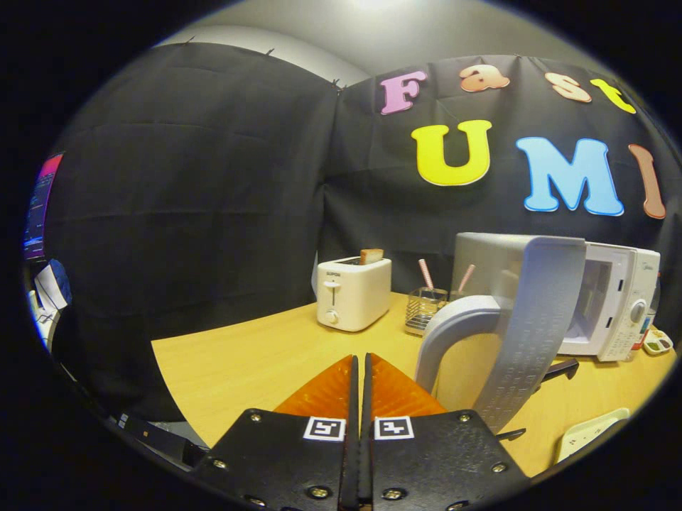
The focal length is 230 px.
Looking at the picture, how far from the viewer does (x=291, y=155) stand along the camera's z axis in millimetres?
897

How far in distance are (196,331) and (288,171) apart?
2.626 feet

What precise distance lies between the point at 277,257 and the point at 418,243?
1.778ft

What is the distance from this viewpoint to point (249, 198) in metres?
0.80

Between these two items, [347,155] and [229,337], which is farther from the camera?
[347,155]

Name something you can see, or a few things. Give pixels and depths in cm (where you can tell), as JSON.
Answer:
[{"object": "wooden table", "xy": [246, 363], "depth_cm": 34.1}, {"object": "wire basket", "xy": [423, 311]}, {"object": "white power strip", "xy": [590, 431]}, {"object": "white microwave", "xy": [619, 299]}, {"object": "white toaster", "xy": [352, 292], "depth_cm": 46.3}, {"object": "curved grey handle", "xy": [455, 323]}]

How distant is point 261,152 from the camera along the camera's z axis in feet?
2.62

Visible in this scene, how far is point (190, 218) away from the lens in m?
0.65

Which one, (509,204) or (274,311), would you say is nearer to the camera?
(509,204)

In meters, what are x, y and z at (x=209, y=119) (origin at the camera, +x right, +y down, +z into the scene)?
(-0.503, -0.576, 0.609)

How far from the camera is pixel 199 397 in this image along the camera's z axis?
8.55 inches

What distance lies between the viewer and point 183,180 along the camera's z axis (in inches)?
23.88

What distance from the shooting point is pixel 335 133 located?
101.8cm

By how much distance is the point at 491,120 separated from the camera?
0.55 metres

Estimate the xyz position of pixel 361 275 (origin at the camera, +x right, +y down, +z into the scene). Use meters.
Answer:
(0.042, 0.047, 0.464)

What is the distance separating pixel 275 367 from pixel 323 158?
1002 millimetres

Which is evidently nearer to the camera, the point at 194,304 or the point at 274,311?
the point at 194,304

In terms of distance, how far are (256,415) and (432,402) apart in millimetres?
73
